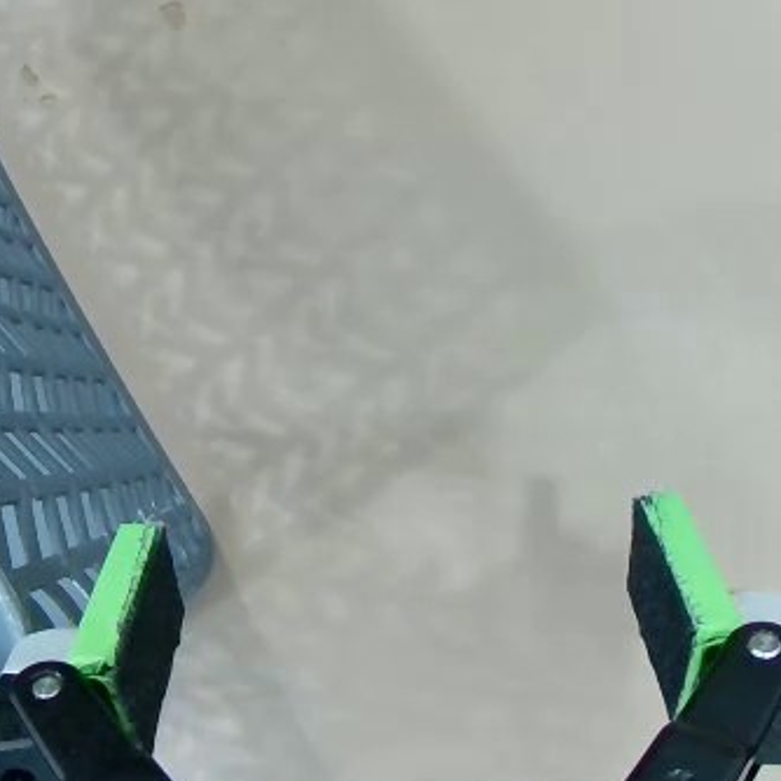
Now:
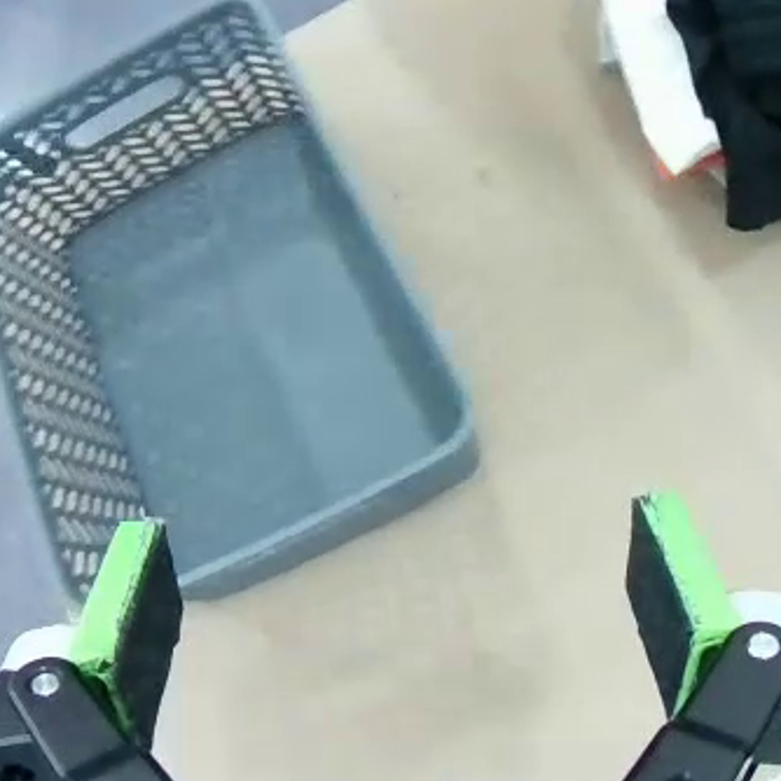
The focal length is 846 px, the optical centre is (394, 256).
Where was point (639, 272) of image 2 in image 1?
[473, 159]
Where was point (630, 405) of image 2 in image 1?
[479, 429]
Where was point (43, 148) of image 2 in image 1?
out of view
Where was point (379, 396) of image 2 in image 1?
hidden
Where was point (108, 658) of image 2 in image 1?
on the gripper
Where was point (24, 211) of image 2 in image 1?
out of view
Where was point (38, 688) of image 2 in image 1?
on the gripper
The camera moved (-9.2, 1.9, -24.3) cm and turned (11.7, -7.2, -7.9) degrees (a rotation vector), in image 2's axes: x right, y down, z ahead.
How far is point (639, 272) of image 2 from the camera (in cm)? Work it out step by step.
Same point in image 1: (473, 159)
Lens distortion: small
With the camera's turn undone = (473, 159) rotated by (-11.7, 7.2, 7.9) degrees = (583, 351)
Shift in y = 351 - 272 = 79 px
Pixels from centre = 351 - 256 = 95 px
Depth = (focal length · move down - pixels from centre · move ahead) / shift = (846 · 1.9 - 95 · (-24.3)) / 79 = (1607.4 - (-2308.5)) / 79 = 3915.9 / 79 = 49.6 cm
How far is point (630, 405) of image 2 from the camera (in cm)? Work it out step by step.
Same point in image 1: (479, 429)
Lens distortion: too large to triangulate
Estimated depth ≈ 47.0 cm
